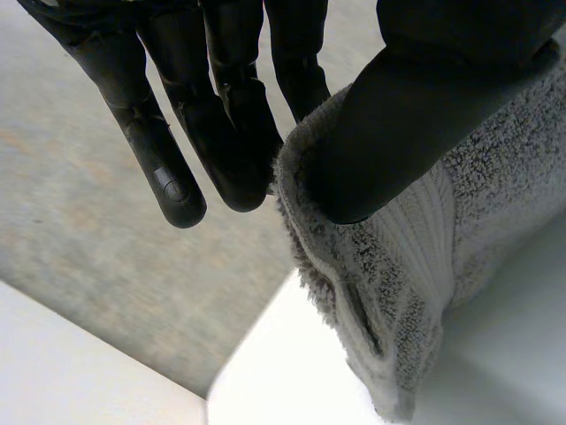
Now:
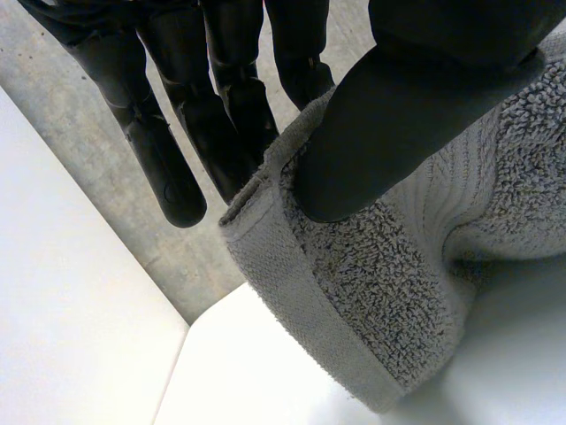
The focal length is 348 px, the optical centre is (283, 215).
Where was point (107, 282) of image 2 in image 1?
[127, 399]
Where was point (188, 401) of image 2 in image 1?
out of view
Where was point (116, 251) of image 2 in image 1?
[121, 364]
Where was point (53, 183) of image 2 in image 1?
[45, 330]
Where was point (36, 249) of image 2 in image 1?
[62, 404]
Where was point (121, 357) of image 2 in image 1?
out of view
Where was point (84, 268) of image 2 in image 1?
[104, 398]
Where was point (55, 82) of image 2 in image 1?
[11, 234]
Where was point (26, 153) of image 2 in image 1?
[11, 314]
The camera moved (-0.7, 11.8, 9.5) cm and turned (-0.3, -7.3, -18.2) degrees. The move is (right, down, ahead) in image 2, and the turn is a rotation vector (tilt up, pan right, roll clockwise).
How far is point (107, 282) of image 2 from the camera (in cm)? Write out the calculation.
Same point in image 1: (127, 399)
Lens distortion: small
With the camera's turn undone = (127, 399) rotated by (0.3, 7.3, 18.2) degrees = (132, 339)
Shift in y = 339 - 282 = 57 px
Pixels from centre = 339 - 215 = 124 px
Depth = (focal length * move down - pixels from centre * move ahead) / shift = (348 * 11.8 - 124 * 9.5) / 57 = (4106.4 - 1178) / 57 = 2928.4 / 57 = 51.4 cm
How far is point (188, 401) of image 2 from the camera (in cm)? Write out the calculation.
Same point in image 1: out of view, so can't triangulate
Depth by eye: about 40.1 cm
